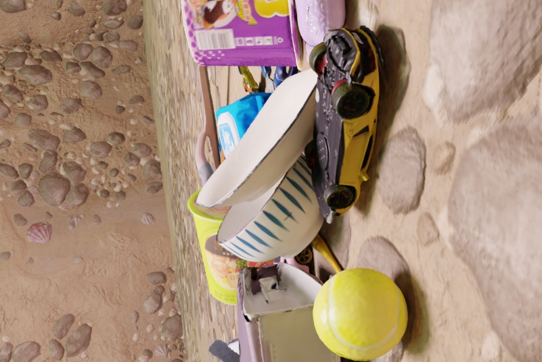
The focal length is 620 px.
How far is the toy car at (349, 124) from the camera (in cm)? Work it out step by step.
Opposite edges: (338, 28), (332, 220)
Physical size ≈ 14.5 cm
Apparent size = √((338 - 332)² + (220 - 28)²) = 192 px
Depth = focal length × physical size / apparent size = 620 × 14.5 / 192 = 46.8 cm
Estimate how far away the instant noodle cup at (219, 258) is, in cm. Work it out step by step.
Opposite edges: (199, 190), (227, 304)
Physical size ≈ 13.8 cm
Apparent size = √((227 - 199)² + (304 - 190)²) = 117 px
Depth = focal length × physical size / apparent size = 620 × 13.8 / 117 = 73.1 cm
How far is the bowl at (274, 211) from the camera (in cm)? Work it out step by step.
Opposite edges: (217, 242), (311, 174)
Physical size ≈ 11.1 cm
Apparent size = √((311 - 217)² + (242 - 174)²) = 116 px
Depth = focal length × physical size / apparent size = 620 × 11.1 / 116 = 59.3 cm
